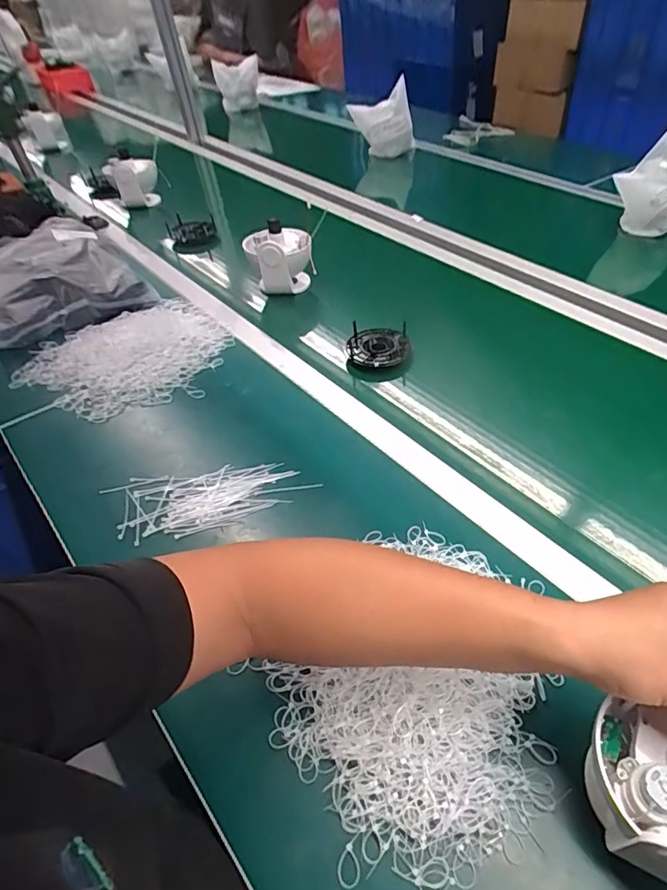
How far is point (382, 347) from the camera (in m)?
0.752
